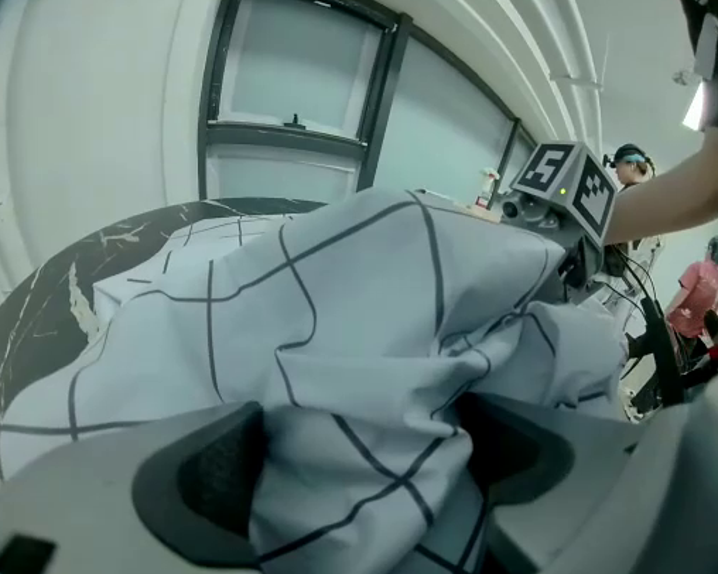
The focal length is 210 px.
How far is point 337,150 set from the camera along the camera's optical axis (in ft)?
3.477

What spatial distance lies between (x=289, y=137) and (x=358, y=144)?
391mm

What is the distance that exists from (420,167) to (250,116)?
1.140m

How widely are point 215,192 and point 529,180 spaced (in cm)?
120.3

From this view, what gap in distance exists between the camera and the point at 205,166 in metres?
0.784

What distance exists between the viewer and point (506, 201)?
17.6cm

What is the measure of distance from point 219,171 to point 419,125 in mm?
1237

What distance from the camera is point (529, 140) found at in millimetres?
1849

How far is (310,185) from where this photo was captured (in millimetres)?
1138

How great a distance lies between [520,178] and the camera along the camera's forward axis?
6.53 inches

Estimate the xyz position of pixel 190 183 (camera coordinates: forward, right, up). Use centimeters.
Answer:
(60.4, -59.9, 37.3)

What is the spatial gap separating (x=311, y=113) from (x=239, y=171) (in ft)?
1.550

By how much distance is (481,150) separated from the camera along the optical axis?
1.618m

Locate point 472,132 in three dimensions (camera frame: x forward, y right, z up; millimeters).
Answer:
(1450, 949, 1317)

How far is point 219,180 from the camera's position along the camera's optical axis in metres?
0.880

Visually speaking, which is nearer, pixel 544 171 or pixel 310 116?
pixel 544 171

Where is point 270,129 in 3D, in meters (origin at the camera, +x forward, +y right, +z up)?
(0.836, -0.415, 0.742)

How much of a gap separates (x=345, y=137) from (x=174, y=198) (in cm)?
89.1

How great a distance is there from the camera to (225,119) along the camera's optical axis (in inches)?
29.17
